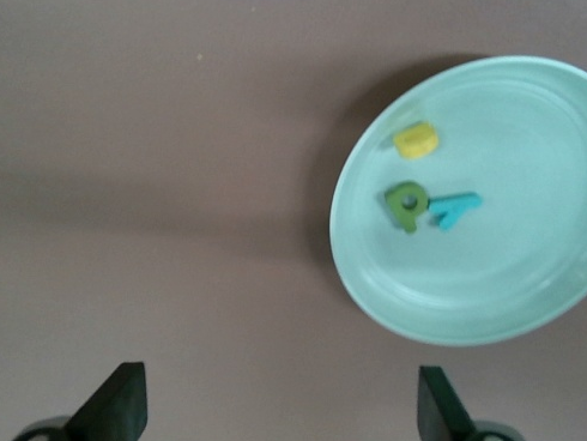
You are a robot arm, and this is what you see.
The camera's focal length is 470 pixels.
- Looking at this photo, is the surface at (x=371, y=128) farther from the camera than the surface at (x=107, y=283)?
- No
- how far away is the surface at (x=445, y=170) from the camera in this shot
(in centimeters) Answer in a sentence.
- Measured from the camera, the surface at (x=445, y=170) is 28.9 cm away.
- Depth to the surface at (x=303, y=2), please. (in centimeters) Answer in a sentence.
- From the look of it, the surface at (x=303, y=2) is 24.9 cm from the camera.
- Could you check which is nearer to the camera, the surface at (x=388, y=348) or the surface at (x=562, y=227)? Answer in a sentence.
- Comparing how far the surface at (x=388, y=348) and the surface at (x=562, y=227) are from the camera, the nearer is the surface at (x=562, y=227).
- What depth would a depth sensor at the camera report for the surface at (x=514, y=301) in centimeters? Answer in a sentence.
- The surface at (x=514, y=301) lies at roughly 32.9 cm from the camera.
